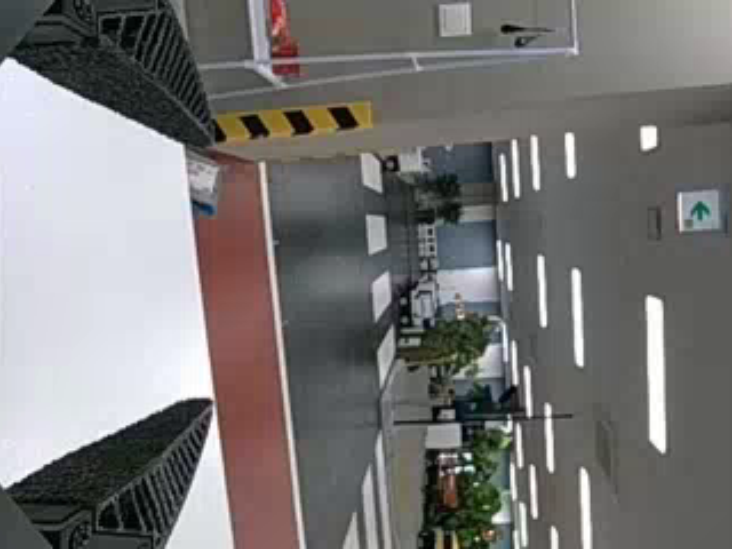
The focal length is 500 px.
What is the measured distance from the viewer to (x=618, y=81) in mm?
1819

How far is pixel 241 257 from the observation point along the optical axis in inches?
105.12

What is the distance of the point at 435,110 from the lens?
1982 millimetres

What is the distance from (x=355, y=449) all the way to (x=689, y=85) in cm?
443.5

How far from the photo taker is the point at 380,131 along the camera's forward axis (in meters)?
2.228

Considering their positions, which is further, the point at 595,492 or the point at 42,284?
the point at 595,492

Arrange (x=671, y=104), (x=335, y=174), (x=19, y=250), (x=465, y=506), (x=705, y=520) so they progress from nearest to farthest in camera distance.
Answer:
(x=19, y=250) → (x=671, y=104) → (x=705, y=520) → (x=335, y=174) → (x=465, y=506)

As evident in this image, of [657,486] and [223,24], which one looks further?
[657,486]

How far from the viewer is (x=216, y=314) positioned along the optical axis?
91.85 inches

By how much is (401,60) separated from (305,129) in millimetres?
480

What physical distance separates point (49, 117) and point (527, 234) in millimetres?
9308

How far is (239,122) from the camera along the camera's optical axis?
211.1 cm

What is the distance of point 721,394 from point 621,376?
6.231ft

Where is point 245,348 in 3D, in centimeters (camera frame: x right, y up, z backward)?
(-62.1, -38.8, -265.4)

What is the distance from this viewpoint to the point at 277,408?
3041 mm

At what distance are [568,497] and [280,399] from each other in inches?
244.36

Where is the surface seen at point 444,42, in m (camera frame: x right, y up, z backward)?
(0.315, 0.924, -1.938)

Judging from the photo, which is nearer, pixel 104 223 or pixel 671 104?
pixel 104 223

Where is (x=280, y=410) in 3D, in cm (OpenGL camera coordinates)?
(-51.4, -82.7, -306.7)

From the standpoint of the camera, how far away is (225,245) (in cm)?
249.5

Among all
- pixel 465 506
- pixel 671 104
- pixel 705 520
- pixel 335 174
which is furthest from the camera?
pixel 465 506

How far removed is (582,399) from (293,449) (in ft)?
14.612

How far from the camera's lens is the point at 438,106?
1.969 metres
